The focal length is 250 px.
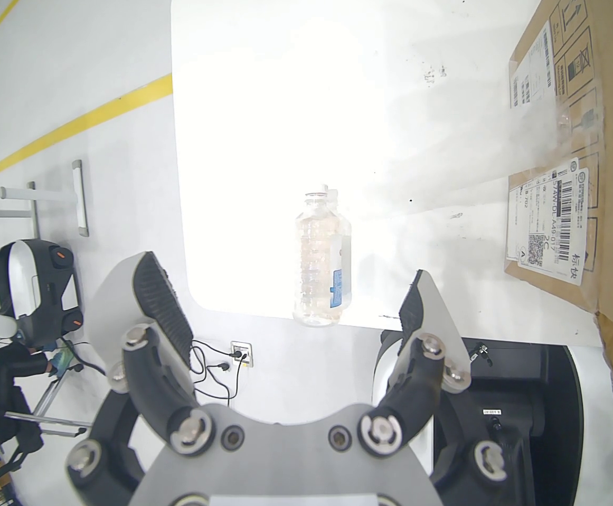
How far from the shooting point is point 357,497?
0.04m

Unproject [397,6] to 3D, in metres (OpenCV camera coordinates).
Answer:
(0.118, -0.318, 0.319)

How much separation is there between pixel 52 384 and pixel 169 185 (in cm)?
193.4

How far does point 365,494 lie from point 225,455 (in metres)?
0.03

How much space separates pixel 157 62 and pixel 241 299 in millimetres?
1382

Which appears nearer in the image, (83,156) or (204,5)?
(204,5)

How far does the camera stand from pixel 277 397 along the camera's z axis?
3.587 ft

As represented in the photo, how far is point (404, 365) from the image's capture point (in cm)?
9.2

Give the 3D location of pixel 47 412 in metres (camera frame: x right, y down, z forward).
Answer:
(-2.240, 1.381, 1.833)

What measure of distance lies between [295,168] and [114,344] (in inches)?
12.85

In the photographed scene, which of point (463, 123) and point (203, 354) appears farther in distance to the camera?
point (203, 354)

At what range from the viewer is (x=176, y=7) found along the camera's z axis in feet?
1.37

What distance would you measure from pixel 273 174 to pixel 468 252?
278 millimetres

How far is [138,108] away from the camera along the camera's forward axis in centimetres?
119.8

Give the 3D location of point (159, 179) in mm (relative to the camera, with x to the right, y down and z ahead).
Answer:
(-716, -361, 1182)

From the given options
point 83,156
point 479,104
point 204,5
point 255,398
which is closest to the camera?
point 479,104

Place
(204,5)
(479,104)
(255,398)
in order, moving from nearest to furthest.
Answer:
(479,104)
(204,5)
(255,398)

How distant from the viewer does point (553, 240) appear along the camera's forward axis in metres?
0.19

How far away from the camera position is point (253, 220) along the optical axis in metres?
0.40

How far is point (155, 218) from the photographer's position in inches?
47.39

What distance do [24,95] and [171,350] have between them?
2728 millimetres

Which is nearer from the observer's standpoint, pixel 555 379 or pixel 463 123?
pixel 463 123

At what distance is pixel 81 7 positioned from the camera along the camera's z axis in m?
1.31
